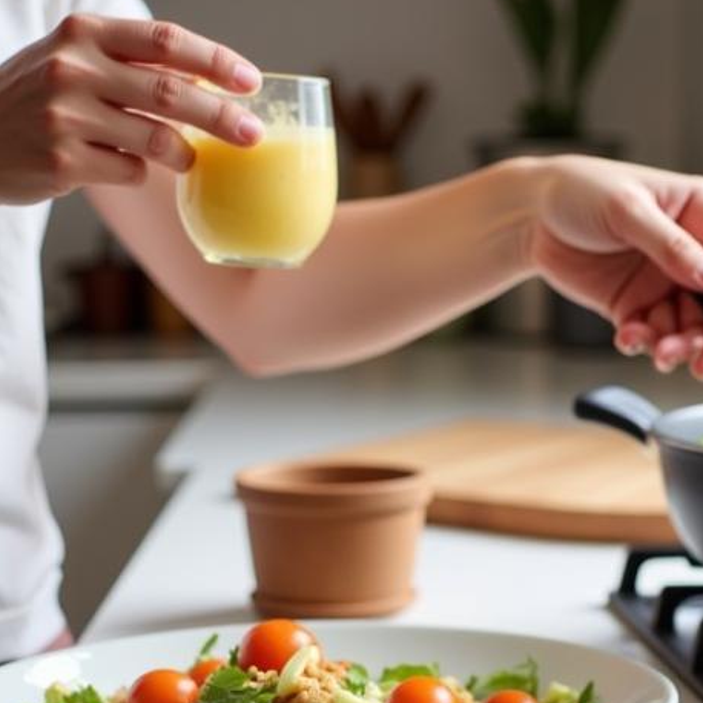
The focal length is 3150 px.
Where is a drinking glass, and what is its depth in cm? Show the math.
Location: (266, 180)
Edge pixels: (221, 263), (316, 79)
Size in the image = sqrt((316 - 221)^2 + (263 - 79)^2) = 207 px
Physical size: about 10.7 cm
Depth = focal length * physical size / size in the image = 3150 * 10.7 / 207 = 162.8 cm
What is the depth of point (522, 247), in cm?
184.2
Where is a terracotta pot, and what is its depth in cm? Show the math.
Location: (333, 536)
Edge pixels: (247, 533), (416, 541)
Size in the image = sqrt((416 - 247)^2 + (541 - 533)^2) = 169 px
Physical size: about 9.6 cm
Depth = focal length * physical size / size in the image = 3150 * 9.6 / 169 = 178.9 cm
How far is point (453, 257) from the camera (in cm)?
186.9
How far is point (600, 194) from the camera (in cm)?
173.6
